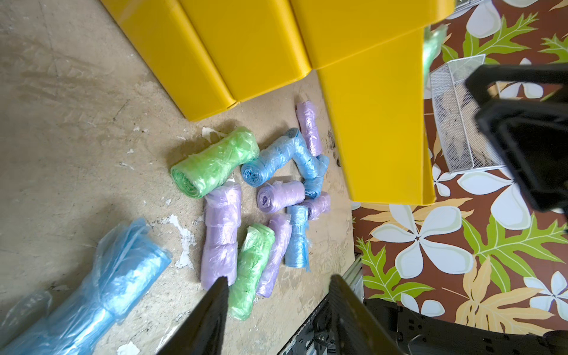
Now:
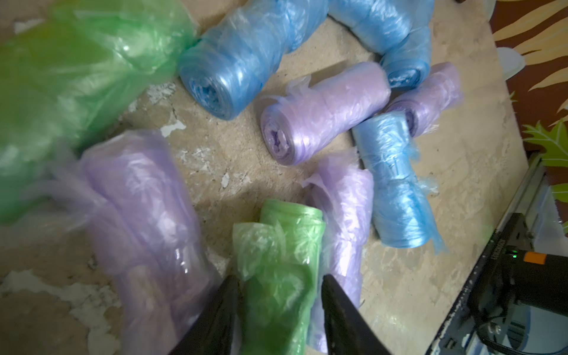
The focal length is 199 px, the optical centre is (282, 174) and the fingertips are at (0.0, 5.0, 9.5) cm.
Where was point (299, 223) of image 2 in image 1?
[268, 234]
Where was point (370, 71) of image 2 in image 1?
[300, 186]
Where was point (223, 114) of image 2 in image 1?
[252, 184]
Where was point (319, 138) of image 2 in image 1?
[280, 206]
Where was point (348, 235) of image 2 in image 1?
[279, 248]
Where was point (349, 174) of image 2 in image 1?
[285, 224]
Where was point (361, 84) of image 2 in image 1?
[296, 190]
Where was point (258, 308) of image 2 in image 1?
[245, 263]
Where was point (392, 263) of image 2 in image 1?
[286, 279]
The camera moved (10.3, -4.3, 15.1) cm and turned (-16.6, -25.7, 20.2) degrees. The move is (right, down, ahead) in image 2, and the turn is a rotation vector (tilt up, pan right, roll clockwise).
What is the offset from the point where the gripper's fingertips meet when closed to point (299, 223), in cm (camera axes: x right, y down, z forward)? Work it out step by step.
Same point in image 1: (268, 234)
Lens distortion: small
With the camera's turn undone = (268, 234) rotated by (16.6, 25.7, -20.2) degrees = (371, 162)
Disparity in x = 371 - 299 = 72 px
Pixels from centre = 371 - 282 = 89 px
Depth = (focal length * move right - pixels from centre * move ahead) / disparity = (199 * 10.3 - 89 * 15.1) / 72 = (2049.7 - 1343.9) / 72 = 705.8 / 72 = 9.8 cm
Right of the camera = (x - centre x) * depth / focal length = (299 - 282) * 9.8 / 199 = 0.8 cm
Down from the camera = (y - centre y) * depth / focal length = (223 - 174) * 9.8 / 199 = 2.4 cm
Offset = (right, down, depth) - fingertips = (0.8, 2.4, 9.8) - (0.0, 5.0, 9.5) = (0.8, -2.6, 0.3) cm
Between the fingers? no
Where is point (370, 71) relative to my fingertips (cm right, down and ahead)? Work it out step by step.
Same point in image 1: (300, 186)
Lens distortion: small, but non-square pixels can throw off triangulation
Depth by eye: about 14.8 cm
Right of the camera: about 6.6 cm
Down from the camera: about -7.2 cm
Offset = (right, down, depth) - fingertips = (6.6, -7.2, 14.8) - (0.0, 5.0, 9.5) = (6.6, -12.2, 5.3) cm
Between the fingers? no
